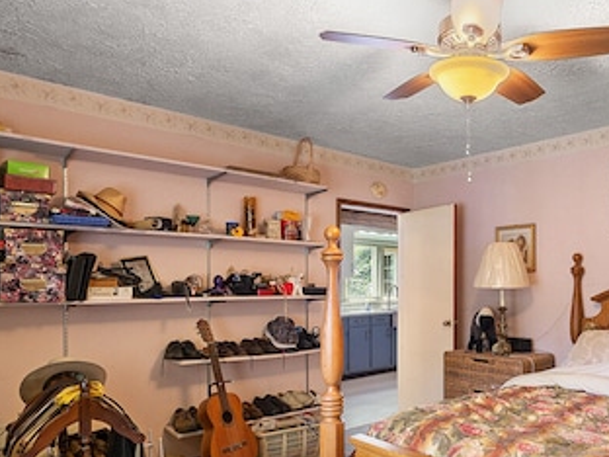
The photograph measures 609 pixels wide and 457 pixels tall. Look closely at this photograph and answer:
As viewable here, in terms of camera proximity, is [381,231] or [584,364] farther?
[381,231]

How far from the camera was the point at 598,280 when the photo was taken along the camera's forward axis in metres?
3.32

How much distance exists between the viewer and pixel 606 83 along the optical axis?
269cm

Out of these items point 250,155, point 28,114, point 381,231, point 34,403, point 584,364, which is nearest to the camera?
point 34,403

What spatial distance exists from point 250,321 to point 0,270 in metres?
1.54

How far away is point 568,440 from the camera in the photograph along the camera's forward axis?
5.05 feet

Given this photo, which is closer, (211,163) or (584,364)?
(584,364)

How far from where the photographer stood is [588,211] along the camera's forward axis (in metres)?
3.46

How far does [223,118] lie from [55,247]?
54.7 inches

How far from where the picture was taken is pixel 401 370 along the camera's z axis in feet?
15.2

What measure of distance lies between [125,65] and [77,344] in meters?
1.67

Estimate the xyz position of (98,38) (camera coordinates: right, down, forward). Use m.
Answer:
(-0.91, -0.87, 2.86)

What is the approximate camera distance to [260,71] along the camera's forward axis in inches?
119

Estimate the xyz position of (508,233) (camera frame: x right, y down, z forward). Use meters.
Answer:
(1.74, 0.03, 4.03)

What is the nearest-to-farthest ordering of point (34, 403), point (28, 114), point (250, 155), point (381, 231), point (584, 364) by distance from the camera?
point (34, 403) < point (584, 364) < point (28, 114) < point (250, 155) < point (381, 231)

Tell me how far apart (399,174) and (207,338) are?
2.44 metres

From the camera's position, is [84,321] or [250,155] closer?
[84,321]

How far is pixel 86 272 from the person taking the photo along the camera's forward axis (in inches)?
128

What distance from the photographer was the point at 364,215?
6.67 m

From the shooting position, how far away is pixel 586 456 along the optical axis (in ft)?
4.48

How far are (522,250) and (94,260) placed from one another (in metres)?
3.00

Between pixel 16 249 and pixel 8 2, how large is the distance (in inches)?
47.5

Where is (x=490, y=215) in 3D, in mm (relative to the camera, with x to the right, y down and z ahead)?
(1645, -115, 4218)
